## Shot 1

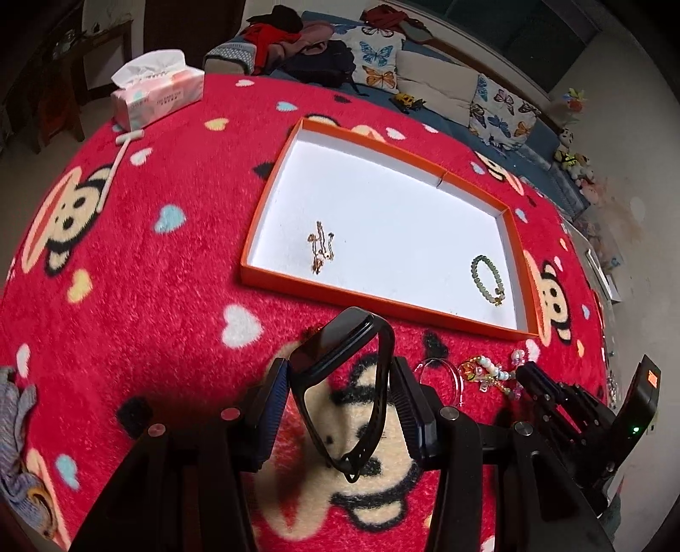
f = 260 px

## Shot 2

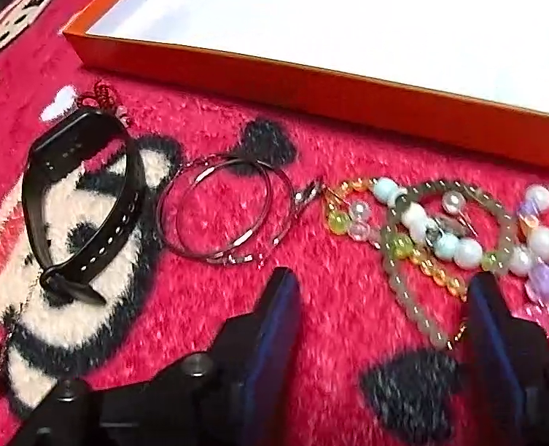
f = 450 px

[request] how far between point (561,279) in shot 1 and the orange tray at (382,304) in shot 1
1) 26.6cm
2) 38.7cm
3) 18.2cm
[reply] 2
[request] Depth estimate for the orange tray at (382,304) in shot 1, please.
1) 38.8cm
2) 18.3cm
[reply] 2
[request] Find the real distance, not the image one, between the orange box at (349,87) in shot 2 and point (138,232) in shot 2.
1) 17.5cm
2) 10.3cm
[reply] 2
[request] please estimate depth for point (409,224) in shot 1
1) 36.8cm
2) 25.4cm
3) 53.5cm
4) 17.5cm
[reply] 2
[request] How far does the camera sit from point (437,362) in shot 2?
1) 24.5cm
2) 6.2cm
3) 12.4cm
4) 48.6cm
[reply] 3
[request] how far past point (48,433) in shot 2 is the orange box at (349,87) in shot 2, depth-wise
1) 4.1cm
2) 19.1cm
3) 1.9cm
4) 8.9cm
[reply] 4
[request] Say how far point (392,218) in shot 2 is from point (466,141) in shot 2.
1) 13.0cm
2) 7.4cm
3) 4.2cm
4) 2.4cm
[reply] 3
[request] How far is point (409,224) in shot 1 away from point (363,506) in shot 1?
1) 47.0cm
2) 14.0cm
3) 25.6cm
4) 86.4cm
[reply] 3
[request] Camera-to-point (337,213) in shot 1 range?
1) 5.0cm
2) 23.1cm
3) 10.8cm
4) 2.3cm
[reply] 2
